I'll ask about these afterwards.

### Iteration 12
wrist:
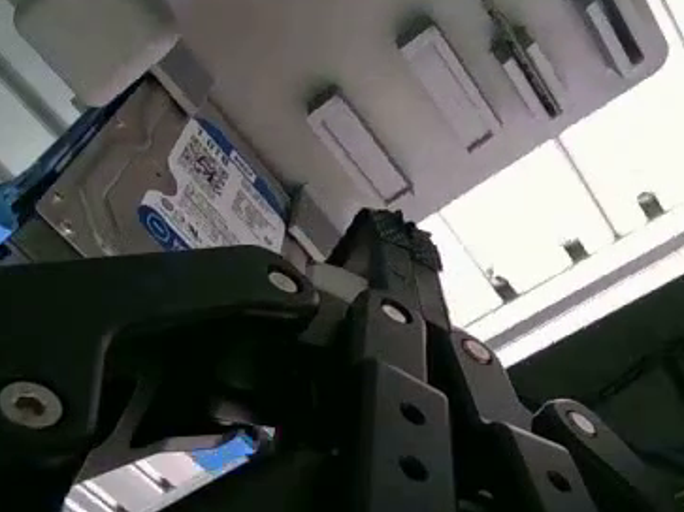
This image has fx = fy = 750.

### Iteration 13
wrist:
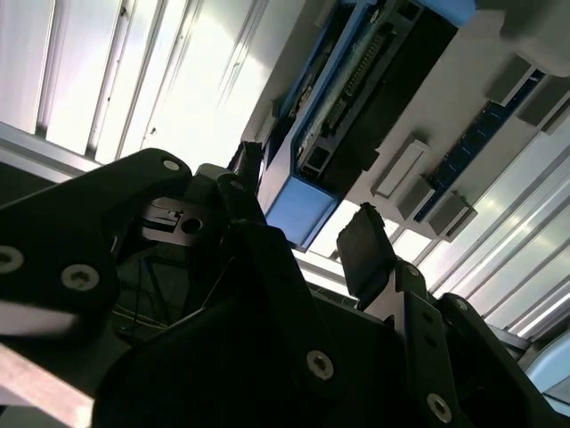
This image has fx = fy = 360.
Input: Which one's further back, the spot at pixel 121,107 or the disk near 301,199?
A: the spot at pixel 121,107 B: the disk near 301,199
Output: A: the spot at pixel 121,107
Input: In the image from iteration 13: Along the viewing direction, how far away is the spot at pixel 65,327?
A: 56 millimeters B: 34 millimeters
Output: A: 56 millimeters
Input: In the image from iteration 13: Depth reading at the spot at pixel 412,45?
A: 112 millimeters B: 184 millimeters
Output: A: 112 millimeters
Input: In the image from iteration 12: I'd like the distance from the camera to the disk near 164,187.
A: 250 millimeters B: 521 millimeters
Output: A: 250 millimeters
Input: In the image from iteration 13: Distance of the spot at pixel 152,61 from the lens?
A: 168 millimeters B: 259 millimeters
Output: B: 259 millimeters
